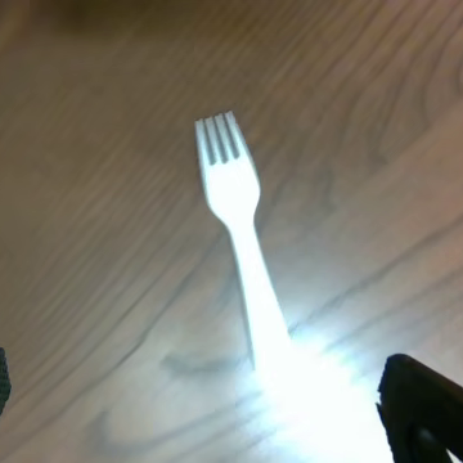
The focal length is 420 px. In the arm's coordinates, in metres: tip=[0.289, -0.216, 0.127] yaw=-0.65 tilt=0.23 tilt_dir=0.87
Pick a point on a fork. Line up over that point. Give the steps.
Fork: pixel (226, 165)
Where the gripper would land: (188, 242)
Gap right in the image: about 0.019 m
Gap up in the image: about 0.043 m
Image right, in the arm's axes = (cos(yaw), sin(yaw)) = (cos(-0.65), sin(-0.65)) = (0.796, -0.605)
Image up, in the arm's axes = (-sin(yaw), cos(yaw)) = (0.605, 0.796)
Move = gap right * image right + gap up * image up = 0.019 * (0.796, -0.605) + 0.043 * (0.605, 0.796) = (0.041, 0.023) m
Goal = tip + move = (0.289, -0.216) + (0.041, 0.023) = (0.330, -0.193) m
Distance to move = sqrt(0.041^2 + 0.023^2) = 0.047 m
Lined up to begin with (within 0.02 m)? 0.047 >= 0.02, so no
